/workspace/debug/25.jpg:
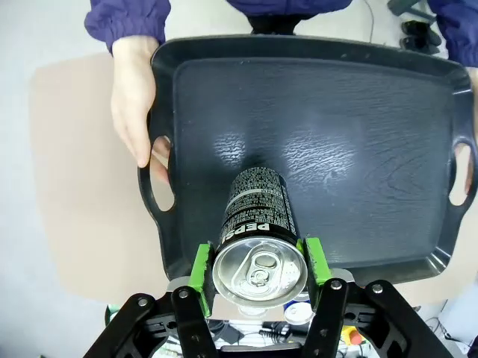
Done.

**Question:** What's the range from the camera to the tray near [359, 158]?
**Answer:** That's 30 cm.

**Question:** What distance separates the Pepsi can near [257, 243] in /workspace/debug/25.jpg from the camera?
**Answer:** Estimated at 13 cm.

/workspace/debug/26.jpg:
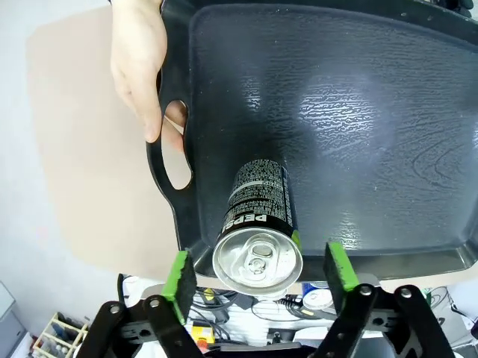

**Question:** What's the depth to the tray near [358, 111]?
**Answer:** The depth is 27 cm.

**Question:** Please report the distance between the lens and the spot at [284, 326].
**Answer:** 85 cm or so.

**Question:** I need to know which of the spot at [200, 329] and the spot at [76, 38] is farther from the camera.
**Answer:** That's the spot at [200, 329].

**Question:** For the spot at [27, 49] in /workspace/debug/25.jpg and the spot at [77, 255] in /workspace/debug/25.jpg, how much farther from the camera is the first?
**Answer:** Around 66 cm deeper.

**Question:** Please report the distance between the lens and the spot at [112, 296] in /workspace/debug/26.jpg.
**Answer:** I'd say 208 cm.

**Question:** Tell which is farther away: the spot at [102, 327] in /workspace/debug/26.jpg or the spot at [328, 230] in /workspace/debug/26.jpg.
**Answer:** Farther: the spot at [328, 230] in /workspace/debug/26.jpg

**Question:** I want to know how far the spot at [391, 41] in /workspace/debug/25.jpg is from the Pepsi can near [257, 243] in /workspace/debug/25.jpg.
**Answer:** About 150 cm.

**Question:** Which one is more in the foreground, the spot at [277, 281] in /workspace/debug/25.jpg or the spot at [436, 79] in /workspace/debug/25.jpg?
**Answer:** the spot at [277, 281] in /workspace/debug/25.jpg

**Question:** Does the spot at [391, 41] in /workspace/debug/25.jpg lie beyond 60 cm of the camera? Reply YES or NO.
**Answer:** YES.

